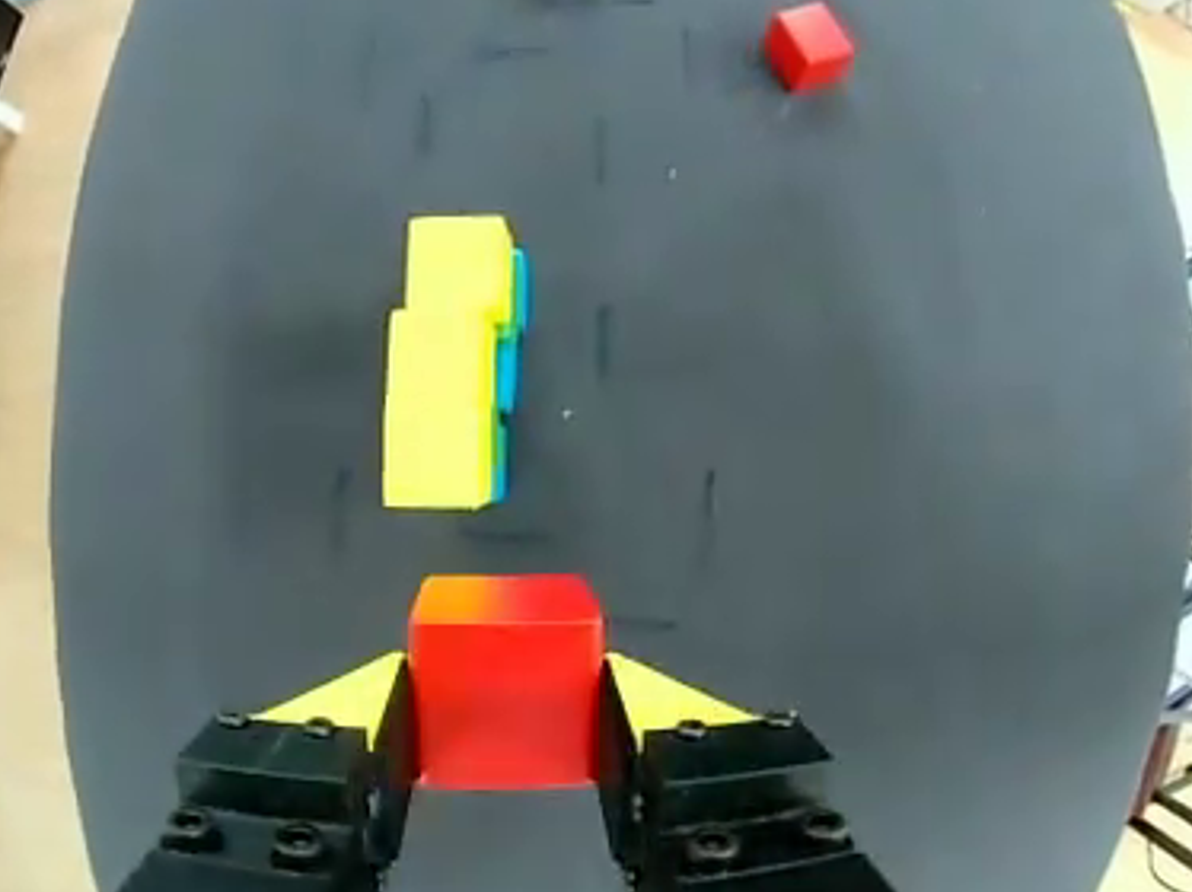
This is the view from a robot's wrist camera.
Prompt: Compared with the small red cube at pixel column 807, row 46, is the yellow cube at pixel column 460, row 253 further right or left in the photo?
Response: left

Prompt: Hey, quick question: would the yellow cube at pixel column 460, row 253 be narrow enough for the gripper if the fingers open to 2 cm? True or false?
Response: false

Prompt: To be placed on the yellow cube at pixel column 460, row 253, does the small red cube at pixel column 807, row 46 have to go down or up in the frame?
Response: down

